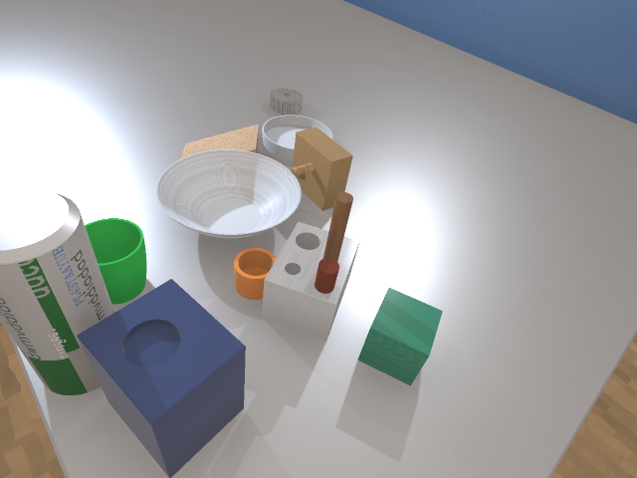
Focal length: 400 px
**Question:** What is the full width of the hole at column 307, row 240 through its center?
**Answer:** roughly 0.8 in

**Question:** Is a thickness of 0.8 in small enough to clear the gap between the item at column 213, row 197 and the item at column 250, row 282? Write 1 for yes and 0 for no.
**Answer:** 0

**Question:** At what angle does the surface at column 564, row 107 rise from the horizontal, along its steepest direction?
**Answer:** roughly 0°

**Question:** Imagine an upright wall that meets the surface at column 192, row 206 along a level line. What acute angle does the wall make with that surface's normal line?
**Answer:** roughly 39°

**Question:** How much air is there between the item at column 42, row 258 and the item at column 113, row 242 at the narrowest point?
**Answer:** roughly 0.7 in

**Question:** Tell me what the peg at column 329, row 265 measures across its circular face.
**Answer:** roughly 0.6 in

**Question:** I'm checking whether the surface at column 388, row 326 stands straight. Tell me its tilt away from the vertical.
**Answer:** roughly 90°

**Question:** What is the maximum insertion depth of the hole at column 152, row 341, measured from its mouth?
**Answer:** roughly 0.2 in

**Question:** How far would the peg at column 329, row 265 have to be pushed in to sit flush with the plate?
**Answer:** roughly 0.9 in

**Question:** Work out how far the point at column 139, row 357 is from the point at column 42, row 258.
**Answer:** roughly 2.7 in

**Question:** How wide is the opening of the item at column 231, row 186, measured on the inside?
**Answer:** roughly 5.3 in

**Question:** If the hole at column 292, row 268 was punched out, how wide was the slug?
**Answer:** roughly 0.5 in

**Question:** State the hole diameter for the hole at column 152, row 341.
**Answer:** roughly 1.1 in

